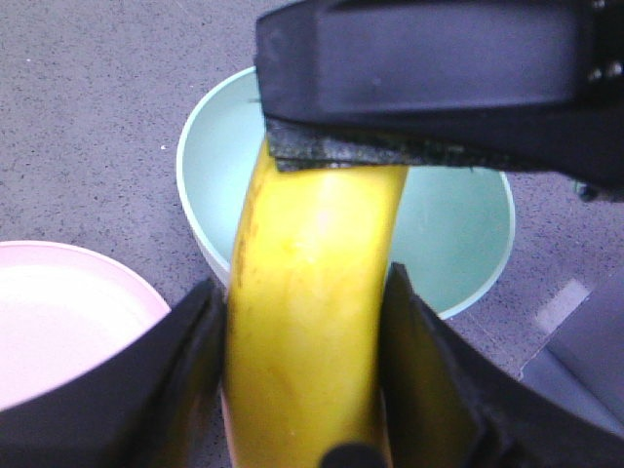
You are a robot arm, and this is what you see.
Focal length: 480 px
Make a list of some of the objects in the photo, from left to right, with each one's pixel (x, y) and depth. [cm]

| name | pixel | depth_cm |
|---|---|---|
| pink plate | [65, 310] | 28.7 |
| light green bowl | [453, 236] | 30.8 |

